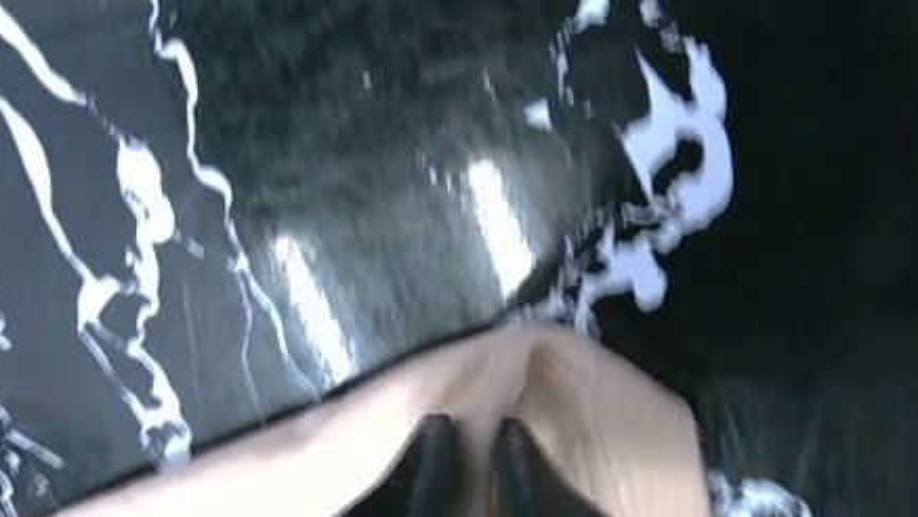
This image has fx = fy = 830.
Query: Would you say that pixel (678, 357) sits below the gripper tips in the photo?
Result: No.
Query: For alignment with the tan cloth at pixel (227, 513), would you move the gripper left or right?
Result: Left.
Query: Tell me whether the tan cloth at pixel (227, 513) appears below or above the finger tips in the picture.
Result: Below.
